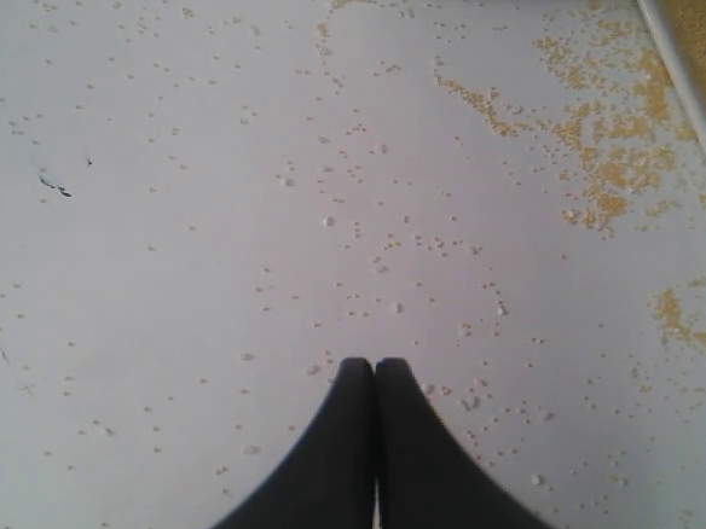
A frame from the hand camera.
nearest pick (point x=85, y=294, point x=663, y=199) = Point x=85, y=294
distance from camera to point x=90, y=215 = 25.0 centimetres
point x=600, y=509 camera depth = 26.7 centimetres
